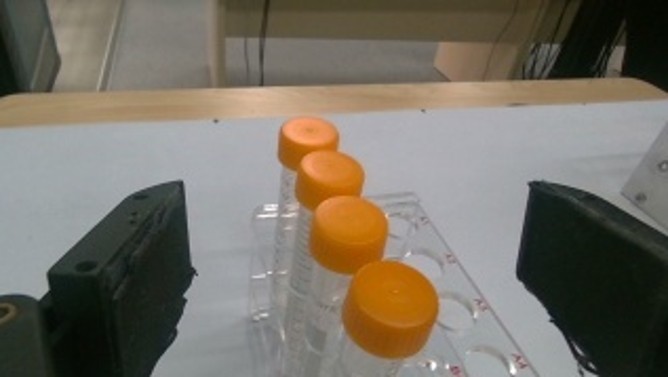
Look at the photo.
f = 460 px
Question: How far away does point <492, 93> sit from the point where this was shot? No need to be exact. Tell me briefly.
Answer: Estimated at 56 cm.

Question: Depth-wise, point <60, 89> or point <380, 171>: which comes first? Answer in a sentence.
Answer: Point <380, 171> is closer.

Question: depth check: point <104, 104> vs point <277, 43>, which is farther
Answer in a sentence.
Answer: Point <277, 43> is further away.

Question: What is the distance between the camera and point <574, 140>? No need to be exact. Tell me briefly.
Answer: Estimated at 44 cm.

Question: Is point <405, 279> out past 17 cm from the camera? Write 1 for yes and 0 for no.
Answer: 0

